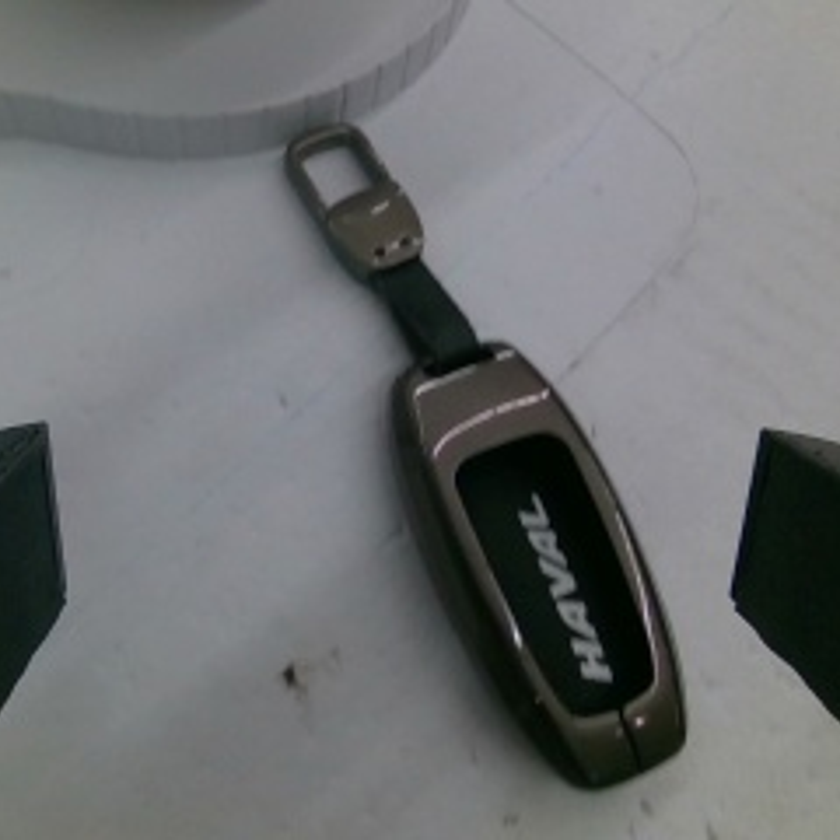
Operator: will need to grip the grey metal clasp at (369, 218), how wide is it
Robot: about 2.1 cm
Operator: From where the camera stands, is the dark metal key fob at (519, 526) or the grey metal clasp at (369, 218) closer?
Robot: the dark metal key fob
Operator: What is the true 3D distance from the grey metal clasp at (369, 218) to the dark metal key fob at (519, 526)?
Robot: about 7.8 cm
